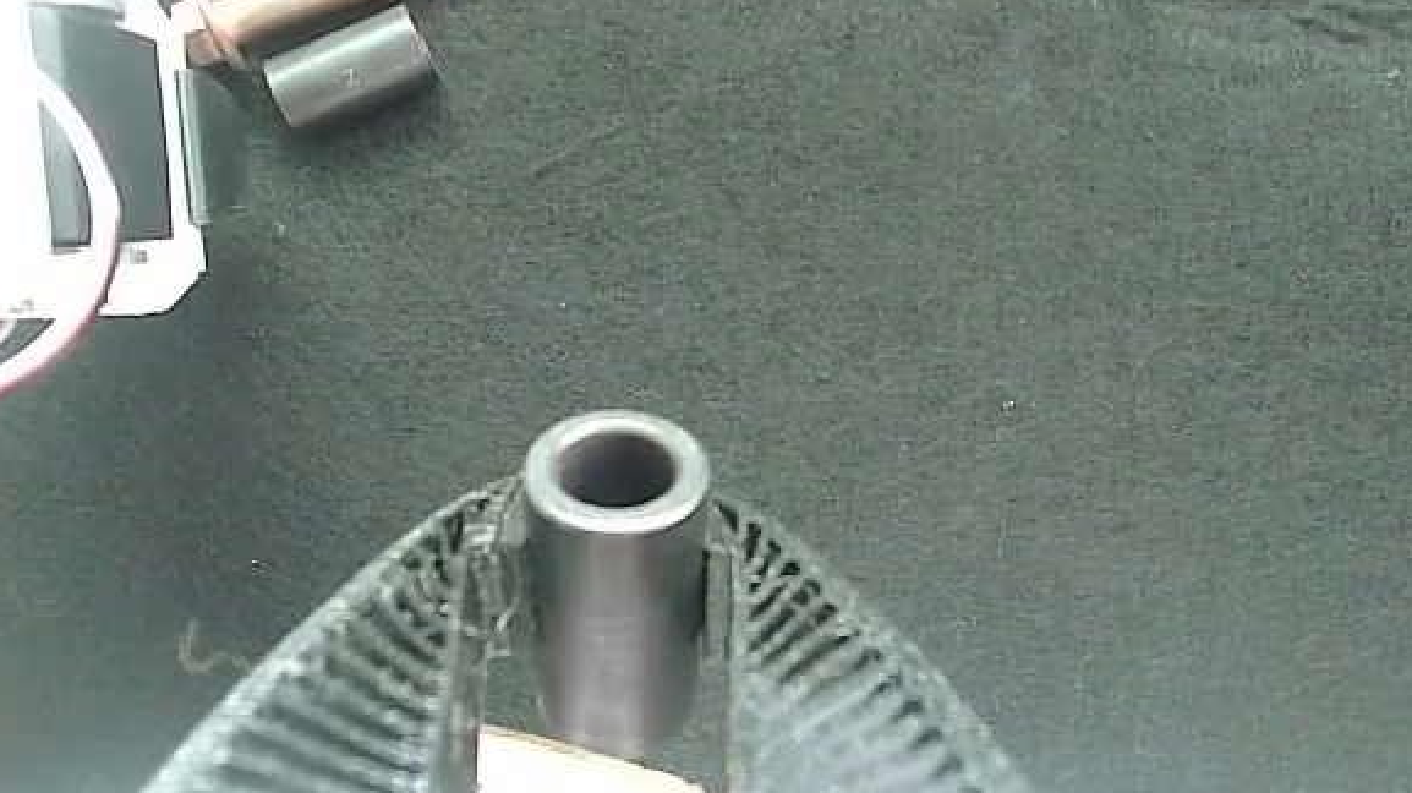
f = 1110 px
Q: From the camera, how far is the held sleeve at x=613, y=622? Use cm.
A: ~12.0cm
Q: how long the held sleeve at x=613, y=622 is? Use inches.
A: ~1.6in
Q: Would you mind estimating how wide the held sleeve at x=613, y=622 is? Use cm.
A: ~1.9cm
